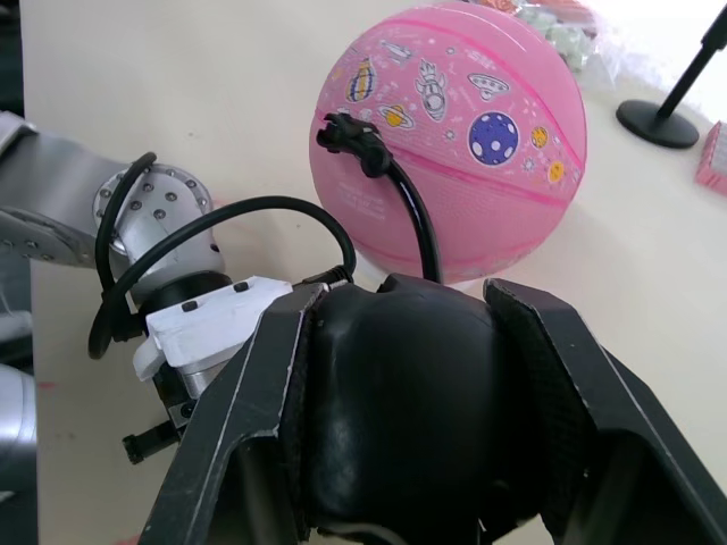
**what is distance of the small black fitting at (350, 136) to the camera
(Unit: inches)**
approx. 8.3 in

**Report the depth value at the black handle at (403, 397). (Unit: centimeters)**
approx. 6.8 cm

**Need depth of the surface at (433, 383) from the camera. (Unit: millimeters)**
approx. 69 mm

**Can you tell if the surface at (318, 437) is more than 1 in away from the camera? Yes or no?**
yes

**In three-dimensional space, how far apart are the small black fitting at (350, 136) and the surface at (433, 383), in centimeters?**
approx. 16.3 cm

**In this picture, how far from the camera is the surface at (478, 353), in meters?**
approx. 0.074 m

